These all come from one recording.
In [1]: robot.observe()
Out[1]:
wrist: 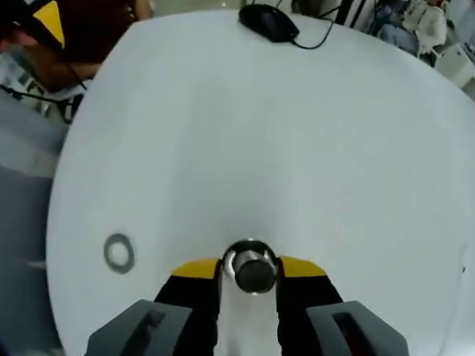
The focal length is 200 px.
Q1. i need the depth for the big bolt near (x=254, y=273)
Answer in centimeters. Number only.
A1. 7.9

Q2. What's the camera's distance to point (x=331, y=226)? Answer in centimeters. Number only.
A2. 15.0

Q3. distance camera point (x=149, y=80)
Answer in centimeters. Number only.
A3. 20.4

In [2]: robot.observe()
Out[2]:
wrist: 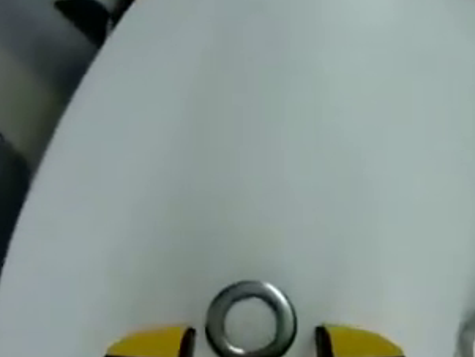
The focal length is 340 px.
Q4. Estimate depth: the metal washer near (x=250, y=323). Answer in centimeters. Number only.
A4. 12.5

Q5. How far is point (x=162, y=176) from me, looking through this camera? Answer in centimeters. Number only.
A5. 15.3

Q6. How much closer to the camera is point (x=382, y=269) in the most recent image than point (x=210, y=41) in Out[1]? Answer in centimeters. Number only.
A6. 9.7

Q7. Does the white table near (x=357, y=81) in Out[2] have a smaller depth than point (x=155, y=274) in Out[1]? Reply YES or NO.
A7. NO

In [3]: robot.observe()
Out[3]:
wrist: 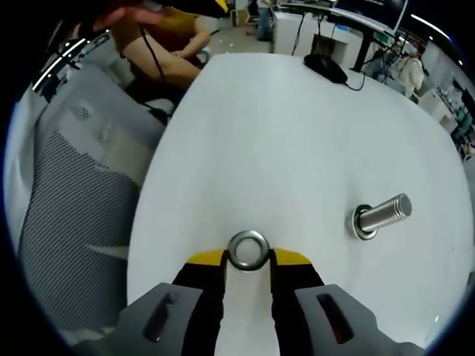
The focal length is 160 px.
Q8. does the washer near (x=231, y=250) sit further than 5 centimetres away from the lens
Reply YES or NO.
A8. YES

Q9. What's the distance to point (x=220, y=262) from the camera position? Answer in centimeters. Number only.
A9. 8.3

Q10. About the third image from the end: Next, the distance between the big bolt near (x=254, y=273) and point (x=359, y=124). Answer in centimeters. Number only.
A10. 19.4

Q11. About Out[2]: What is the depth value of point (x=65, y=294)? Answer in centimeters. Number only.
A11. 13.2

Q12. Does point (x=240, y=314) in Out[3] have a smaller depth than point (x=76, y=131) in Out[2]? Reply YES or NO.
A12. YES

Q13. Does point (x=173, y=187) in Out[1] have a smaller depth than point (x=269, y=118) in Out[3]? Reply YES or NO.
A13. YES

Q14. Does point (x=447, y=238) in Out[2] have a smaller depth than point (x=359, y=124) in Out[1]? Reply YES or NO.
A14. YES

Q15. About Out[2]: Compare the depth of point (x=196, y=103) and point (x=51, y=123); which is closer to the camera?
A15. point (x=196, y=103)

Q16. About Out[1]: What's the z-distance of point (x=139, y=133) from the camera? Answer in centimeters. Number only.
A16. 17.9

